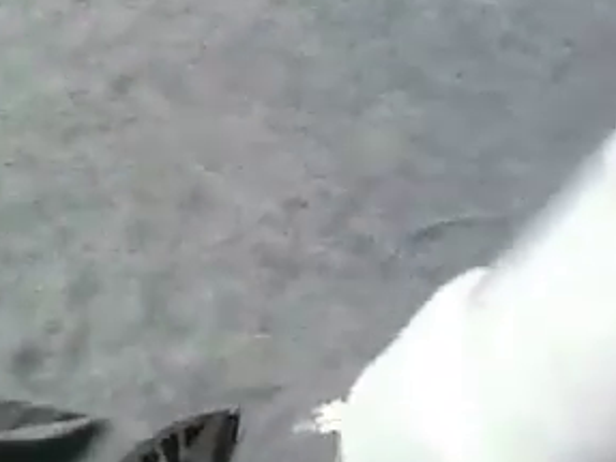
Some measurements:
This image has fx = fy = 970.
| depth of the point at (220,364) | 35.6 centimetres |
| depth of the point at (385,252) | 38.7 centimetres |
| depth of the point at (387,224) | 39.5 centimetres |
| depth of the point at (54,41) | 45.0 centimetres |
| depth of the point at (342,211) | 39.8 centimetres |
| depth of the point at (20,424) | 17.4 centimetres |
